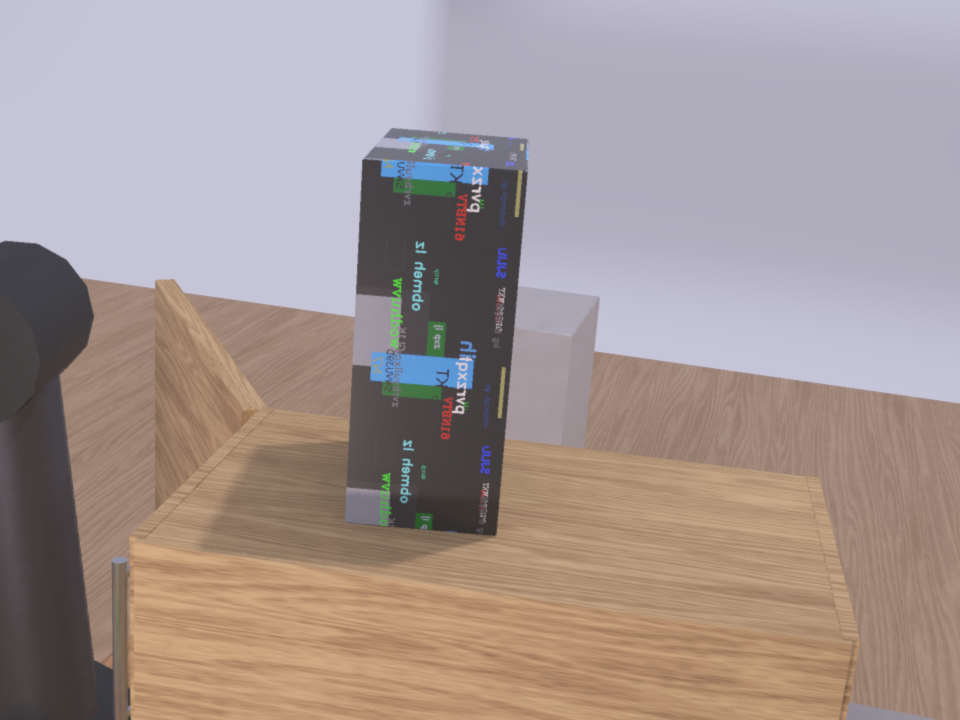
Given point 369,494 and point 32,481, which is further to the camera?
point 32,481

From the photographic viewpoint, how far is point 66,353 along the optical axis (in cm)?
93.1

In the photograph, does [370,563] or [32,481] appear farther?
[32,481]

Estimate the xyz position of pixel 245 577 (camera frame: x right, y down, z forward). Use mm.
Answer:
(-92, 86, 502)

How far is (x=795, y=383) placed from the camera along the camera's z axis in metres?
4.77

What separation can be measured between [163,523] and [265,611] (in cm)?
5.9

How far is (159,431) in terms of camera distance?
91.8 centimetres

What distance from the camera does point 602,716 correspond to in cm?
49.4

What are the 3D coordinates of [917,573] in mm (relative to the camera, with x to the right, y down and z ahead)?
(1119, 546, 3258)

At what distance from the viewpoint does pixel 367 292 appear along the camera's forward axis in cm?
50.7

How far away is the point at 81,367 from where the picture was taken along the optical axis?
432.1cm

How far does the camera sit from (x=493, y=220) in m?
0.50

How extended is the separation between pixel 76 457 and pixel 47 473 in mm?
2767

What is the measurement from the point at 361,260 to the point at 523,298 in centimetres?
316.0

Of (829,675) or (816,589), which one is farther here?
(816,589)

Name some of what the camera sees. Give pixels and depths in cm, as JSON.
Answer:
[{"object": "box", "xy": [434, 329], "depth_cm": 51.0}]

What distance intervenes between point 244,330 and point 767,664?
4532 millimetres

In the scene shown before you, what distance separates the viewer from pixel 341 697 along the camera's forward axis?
0.51 meters
